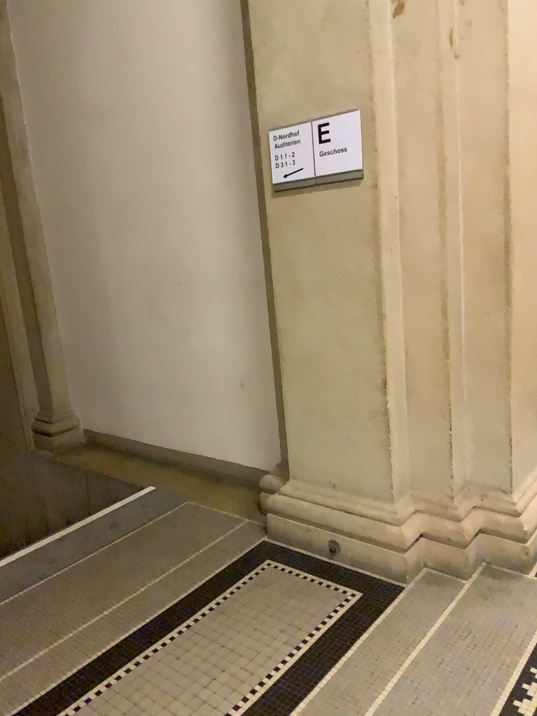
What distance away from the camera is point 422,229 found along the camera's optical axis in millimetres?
2299

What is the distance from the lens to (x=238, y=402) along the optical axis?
11.0 feet

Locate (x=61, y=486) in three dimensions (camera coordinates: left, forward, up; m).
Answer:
(1.50, 4.33, -1.00)

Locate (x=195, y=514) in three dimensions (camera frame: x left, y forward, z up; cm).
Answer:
(38, 312, -86)

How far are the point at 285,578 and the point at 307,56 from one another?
2.08 metres

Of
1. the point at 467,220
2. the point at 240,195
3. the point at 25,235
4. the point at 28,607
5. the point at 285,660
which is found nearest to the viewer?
the point at 285,660

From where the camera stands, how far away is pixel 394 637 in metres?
2.05

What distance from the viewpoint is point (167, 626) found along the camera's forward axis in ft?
7.27

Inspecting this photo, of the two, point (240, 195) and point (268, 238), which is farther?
point (240, 195)

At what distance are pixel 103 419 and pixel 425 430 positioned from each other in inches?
101

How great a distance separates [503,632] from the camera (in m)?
2.03

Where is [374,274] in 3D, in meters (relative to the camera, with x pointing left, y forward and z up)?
(-0.41, 2.29, 0.29)

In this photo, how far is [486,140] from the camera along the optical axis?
7.20 feet

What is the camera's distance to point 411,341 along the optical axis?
240cm

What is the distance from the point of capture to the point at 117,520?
3.08m

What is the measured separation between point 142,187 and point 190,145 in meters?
0.46

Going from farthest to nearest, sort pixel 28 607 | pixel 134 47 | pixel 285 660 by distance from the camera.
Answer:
1. pixel 134 47
2. pixel 28 607
3. pixel 285 660

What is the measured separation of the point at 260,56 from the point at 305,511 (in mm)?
1930

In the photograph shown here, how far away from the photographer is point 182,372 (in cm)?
359

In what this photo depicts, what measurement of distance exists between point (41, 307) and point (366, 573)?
302cm

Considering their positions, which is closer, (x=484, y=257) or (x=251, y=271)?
(x=484, y=257)

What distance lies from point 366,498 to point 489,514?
50 centimetres

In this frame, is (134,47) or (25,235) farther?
(25,235)
